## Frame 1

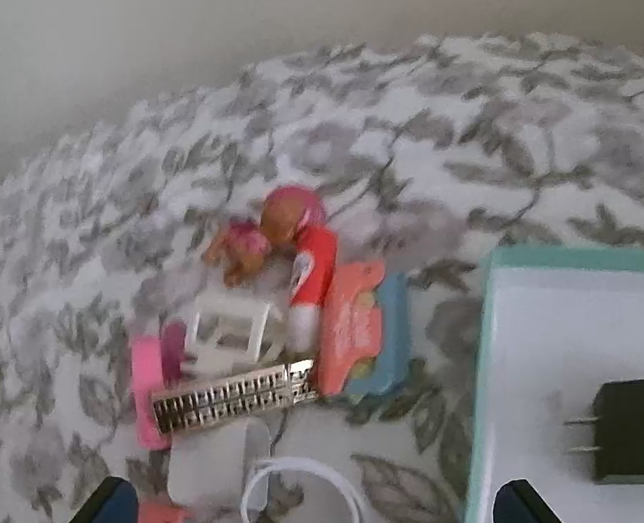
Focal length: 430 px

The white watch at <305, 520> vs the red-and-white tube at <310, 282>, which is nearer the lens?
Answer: the white watch
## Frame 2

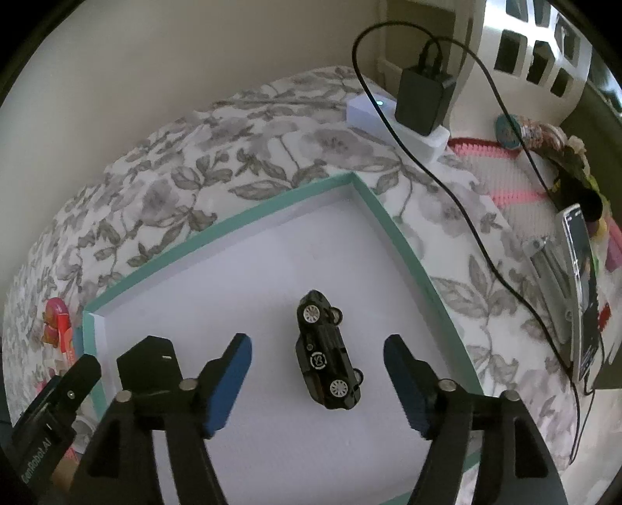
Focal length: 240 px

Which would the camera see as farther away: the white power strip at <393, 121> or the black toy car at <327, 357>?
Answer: the white power strip
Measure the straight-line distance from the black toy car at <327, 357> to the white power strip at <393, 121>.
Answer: 0.230 meters
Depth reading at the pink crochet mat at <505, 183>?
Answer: 0.214 meters
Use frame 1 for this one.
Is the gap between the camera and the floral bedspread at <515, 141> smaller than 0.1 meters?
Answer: no
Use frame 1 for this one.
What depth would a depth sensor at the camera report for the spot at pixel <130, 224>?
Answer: 0.363 meters
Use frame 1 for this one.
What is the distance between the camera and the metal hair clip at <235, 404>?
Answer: 0.185 meters
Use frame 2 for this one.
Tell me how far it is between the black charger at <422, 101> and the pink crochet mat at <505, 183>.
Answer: 0.159 meters
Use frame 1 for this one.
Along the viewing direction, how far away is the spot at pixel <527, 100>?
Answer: 0.296 meters
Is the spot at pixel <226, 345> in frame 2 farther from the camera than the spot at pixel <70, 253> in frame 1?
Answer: no
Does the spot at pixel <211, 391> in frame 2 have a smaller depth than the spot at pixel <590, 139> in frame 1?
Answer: yes
